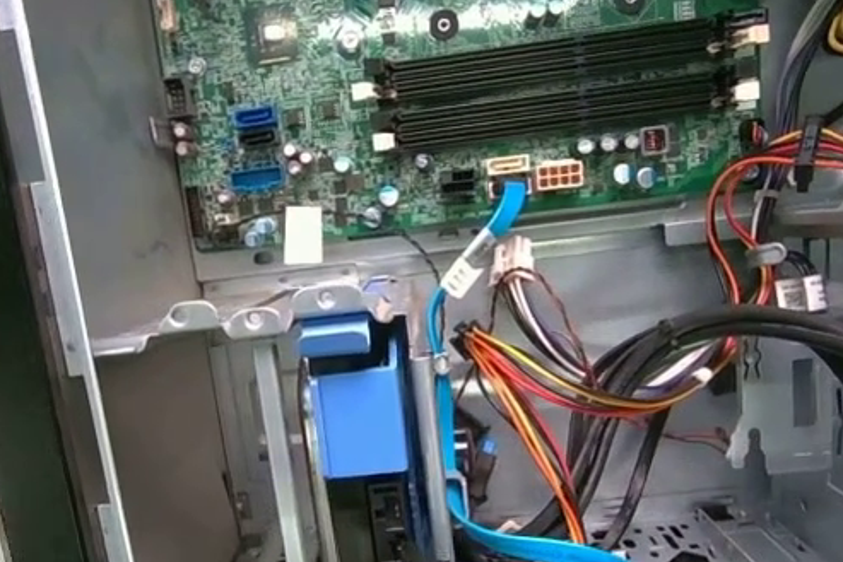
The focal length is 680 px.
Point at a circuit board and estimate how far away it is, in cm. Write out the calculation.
Pixel: (365, 79)
Edges: (166, 92), (758, 92)
Size in pixels = 758 - 166 = 592 px
Physical size ~ 23.4 cm
Distance = focal length * physical size / size in pixels = 680 * 23.4 / 592 = 26.9 cm
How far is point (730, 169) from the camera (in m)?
0.259
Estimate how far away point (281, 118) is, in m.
0.287
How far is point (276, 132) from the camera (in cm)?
28.2
